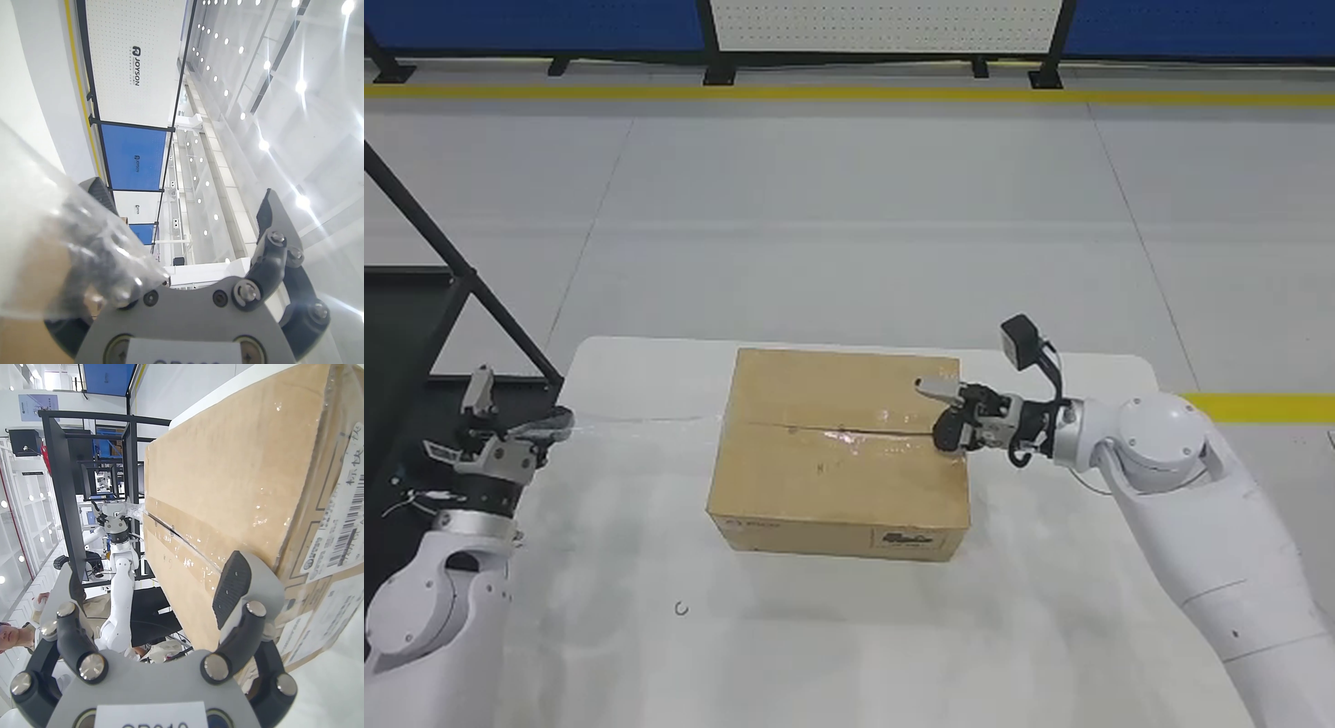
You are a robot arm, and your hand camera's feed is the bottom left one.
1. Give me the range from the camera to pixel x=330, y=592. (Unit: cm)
12.9 cm
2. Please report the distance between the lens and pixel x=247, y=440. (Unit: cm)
9.7 cm
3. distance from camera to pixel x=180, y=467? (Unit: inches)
6.8 in
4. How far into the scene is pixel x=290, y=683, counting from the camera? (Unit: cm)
6.6 cm
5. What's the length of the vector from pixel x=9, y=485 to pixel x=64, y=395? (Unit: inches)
94.1 in
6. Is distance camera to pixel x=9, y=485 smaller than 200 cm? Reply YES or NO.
NO
